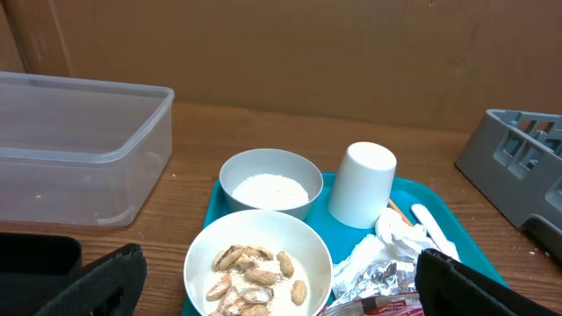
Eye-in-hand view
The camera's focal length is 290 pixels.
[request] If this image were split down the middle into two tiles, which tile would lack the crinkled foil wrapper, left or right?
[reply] left
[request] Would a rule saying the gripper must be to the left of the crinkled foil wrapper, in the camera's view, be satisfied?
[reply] yes
